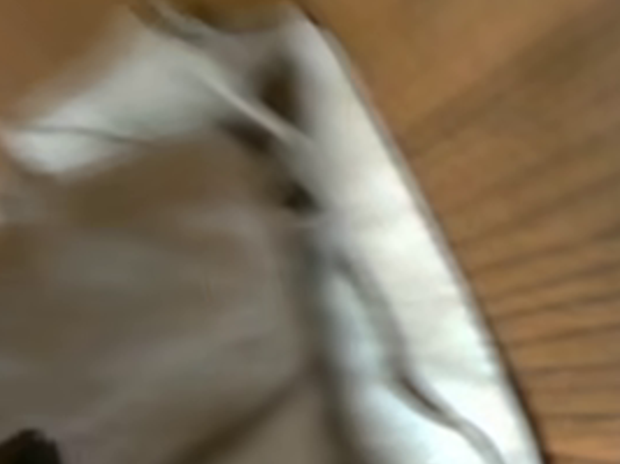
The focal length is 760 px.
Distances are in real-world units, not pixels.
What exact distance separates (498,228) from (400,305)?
5.0cm

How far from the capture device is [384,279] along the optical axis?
0.213m

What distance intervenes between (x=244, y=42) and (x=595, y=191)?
10.5 cm

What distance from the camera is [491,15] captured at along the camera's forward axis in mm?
146

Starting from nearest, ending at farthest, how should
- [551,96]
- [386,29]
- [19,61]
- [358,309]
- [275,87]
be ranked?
[551,96] < [386,29] < [275,87] < [358,309] < [19,61]

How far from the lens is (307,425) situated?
270 millimetres

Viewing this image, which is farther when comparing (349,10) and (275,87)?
(275,87)

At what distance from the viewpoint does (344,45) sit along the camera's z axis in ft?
0.590

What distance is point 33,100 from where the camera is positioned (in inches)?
13.23

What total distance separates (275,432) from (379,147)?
12.6 cm

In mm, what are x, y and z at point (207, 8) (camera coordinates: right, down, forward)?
(-29, -64, 212)

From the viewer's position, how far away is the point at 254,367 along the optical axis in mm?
267

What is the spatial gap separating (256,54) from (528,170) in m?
0.086

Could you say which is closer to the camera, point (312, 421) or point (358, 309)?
point (358, 309)

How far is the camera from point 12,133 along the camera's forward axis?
37.5 cm

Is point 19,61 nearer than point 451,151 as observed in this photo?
No

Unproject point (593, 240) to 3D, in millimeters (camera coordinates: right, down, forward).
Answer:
(59, 2, 155)

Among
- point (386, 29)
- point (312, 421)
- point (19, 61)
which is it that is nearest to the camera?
point (386, 29)

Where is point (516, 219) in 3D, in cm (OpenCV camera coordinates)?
(4.7, -0.3, 16.8)

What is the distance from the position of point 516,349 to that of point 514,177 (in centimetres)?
4.9

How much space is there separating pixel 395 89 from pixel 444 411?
0.328 ft

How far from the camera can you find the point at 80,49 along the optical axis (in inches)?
11.08

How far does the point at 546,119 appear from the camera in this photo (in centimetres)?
14.9
